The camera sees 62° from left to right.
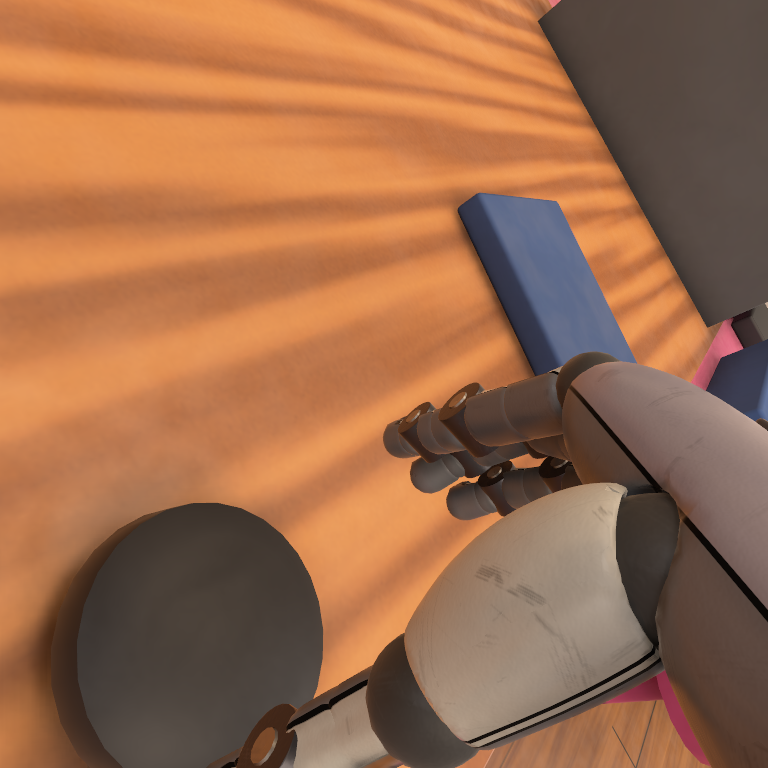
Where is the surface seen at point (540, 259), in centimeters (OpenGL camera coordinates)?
(12.5, 10.0, -50.6)

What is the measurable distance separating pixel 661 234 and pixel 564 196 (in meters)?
0.29

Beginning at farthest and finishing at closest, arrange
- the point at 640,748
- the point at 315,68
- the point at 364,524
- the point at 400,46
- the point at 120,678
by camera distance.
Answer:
the point at 640,748
the point at 400,46
the point at 315,68
the point at 364,524
the point at 120,678

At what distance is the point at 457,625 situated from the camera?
0.267 feet

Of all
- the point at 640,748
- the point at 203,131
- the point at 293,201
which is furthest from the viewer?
the point at 640,748

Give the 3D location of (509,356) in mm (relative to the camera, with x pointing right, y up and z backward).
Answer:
(92, 20, -462)

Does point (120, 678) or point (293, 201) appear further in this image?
point (293, 201)

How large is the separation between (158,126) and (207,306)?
0.10m

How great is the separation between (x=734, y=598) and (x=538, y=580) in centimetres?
2.1

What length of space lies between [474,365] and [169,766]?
0.30m

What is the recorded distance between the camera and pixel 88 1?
305 millimetres

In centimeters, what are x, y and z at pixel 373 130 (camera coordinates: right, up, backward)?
(-0.7, 18.0, -45.0)

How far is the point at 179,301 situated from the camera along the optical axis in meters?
0.27

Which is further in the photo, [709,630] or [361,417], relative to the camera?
[361,417]

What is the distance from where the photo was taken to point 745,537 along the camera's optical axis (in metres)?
0.07

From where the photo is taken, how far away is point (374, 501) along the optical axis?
310 millimetres

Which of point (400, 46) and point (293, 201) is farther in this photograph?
point (400, 46)

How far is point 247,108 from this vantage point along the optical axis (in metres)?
0.36

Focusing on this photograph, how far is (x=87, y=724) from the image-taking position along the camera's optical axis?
16.9 cm

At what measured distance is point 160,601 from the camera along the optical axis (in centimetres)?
18.5

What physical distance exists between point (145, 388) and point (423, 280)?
8.72 inches

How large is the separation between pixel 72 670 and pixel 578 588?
15.5cm

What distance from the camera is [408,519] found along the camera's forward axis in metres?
0.32
